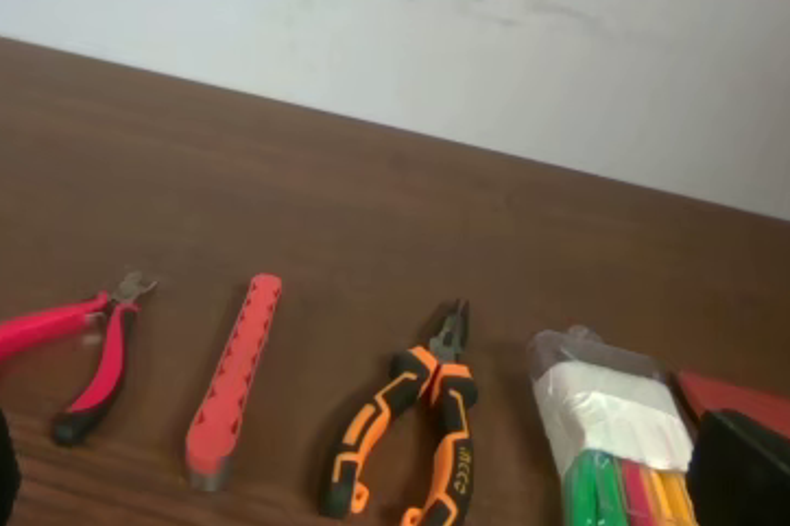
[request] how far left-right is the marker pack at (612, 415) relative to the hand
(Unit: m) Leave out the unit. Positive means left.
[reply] -0.117
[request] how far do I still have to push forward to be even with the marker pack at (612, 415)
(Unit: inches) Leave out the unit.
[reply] 6.7
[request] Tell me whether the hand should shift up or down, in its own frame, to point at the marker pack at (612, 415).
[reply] down
